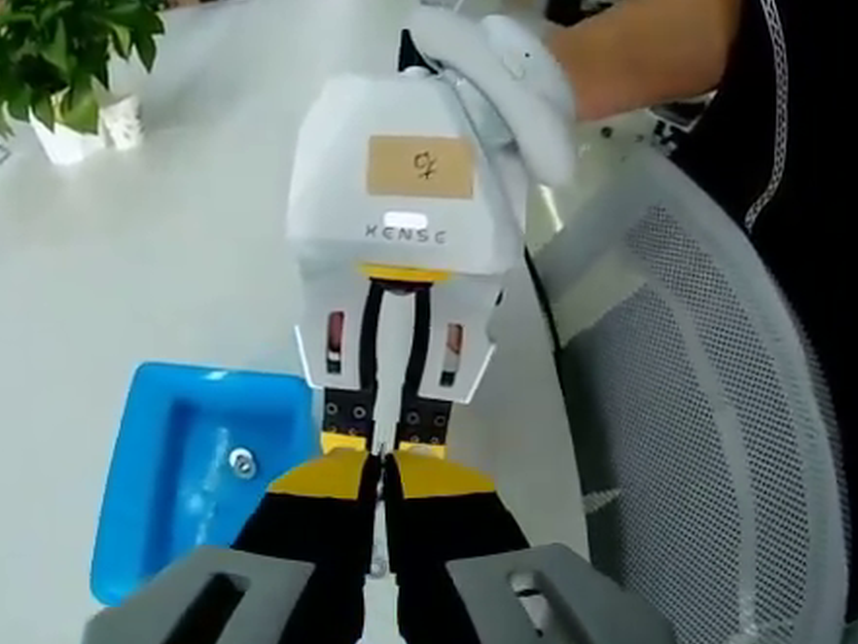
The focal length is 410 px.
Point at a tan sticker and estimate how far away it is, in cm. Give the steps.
Position in the image: (411, 166)
Opposite edges: (368, 167), (473, 167)
Size in pixels = 473 - 368 = 105 px
Physical size: about 2.5 cm
Depth = focal length * physical size / size in pixels = 410 * 2.5 / 105 = 9.8 cm
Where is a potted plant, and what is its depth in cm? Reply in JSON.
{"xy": [65, 39], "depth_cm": 29.8}
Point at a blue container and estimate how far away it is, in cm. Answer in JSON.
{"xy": [178, 497], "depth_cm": 22.3}
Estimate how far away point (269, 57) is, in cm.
75.1
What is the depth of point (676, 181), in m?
0.248
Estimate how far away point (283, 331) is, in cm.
32.2
